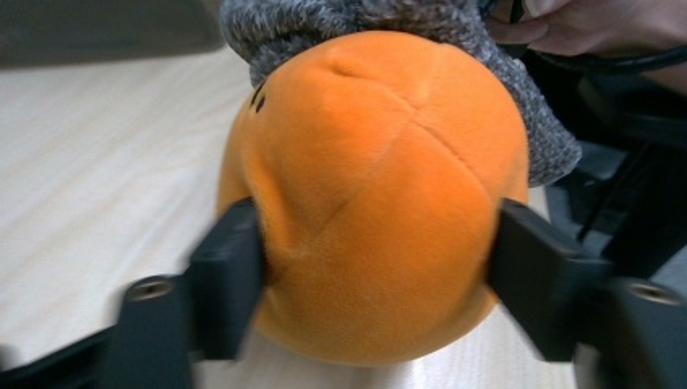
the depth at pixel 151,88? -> It's about 26.3 cm away.
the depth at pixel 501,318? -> It's about 18.5 cm away.
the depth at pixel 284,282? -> It's about 8.5 cm away.
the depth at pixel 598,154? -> It's about 130.8 cm away.
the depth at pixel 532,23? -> It's about 19.6 cm away.
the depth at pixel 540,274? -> It's about 7.4 cm away.
